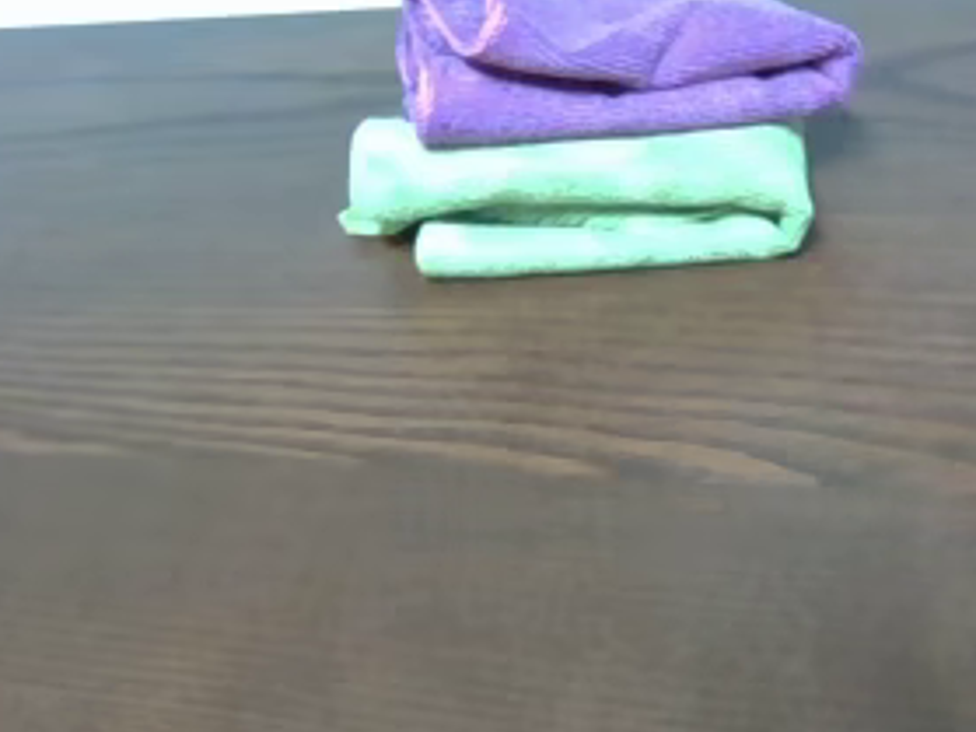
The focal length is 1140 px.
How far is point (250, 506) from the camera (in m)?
0.340
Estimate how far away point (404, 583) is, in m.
0.311
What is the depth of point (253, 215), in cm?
46.5
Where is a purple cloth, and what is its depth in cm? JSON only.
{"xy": [554, 50], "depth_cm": 36.6}
